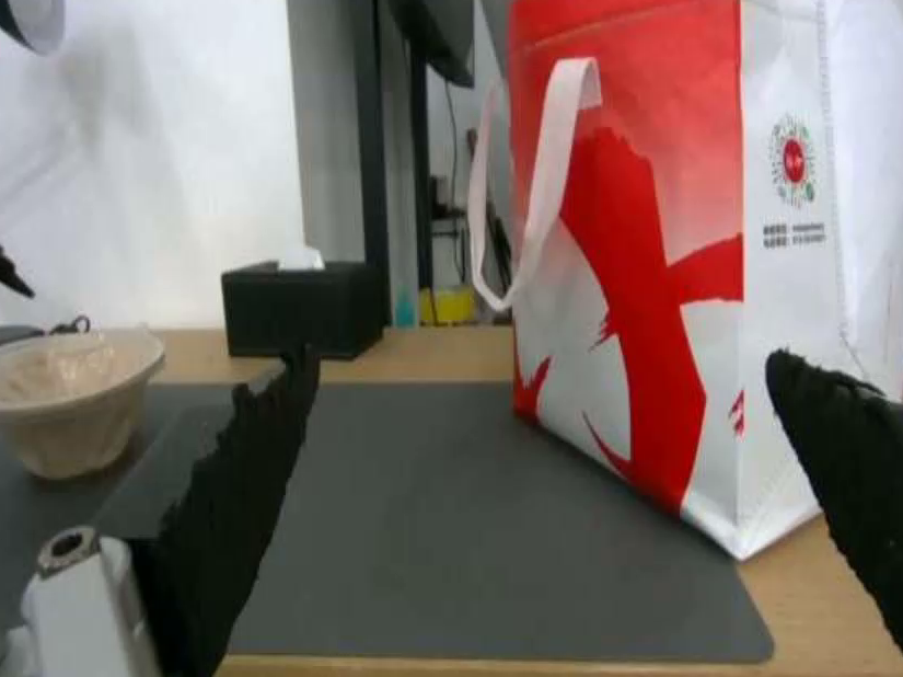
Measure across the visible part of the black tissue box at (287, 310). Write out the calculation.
Real span ≈ 23.1 cm
Edge pixels: (224, 310), (384, 310)
Span in the image = 384 - 224 = 160 px
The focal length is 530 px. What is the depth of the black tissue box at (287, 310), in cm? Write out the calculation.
Depth = focal length × real span / span in the image = 530 × 23.1 / 160 = 76.5 cm
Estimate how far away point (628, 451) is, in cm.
39.8
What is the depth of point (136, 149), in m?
0.911
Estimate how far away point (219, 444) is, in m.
0.085
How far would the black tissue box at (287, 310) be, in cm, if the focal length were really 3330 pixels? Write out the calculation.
Depth = focal length × real span / span in the image = 3330 × 23.1 / 160 = 480.8 cm
